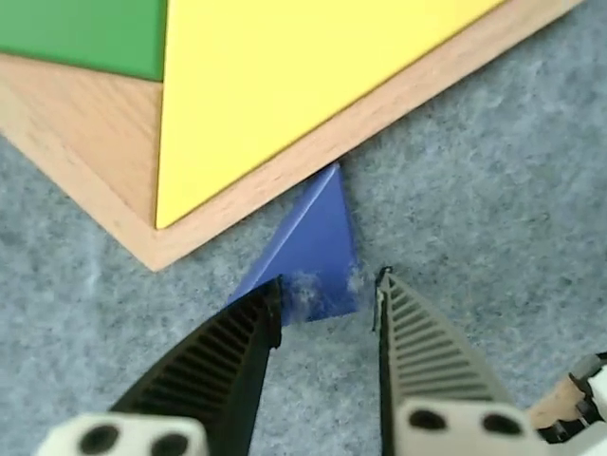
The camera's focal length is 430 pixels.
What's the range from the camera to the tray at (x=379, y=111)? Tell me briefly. The tray at (x=379, y=111) has a depth from the camera of 9.7 centimetres.
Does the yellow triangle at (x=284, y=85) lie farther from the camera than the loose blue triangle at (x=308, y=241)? No.
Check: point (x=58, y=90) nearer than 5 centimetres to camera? No.
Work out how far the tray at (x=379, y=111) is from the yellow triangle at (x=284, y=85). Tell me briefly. The 3D distance between the tray at (x=379, y=111) and the yellow triangle at (x=284, y=85) comes to 2.2 centimetres.
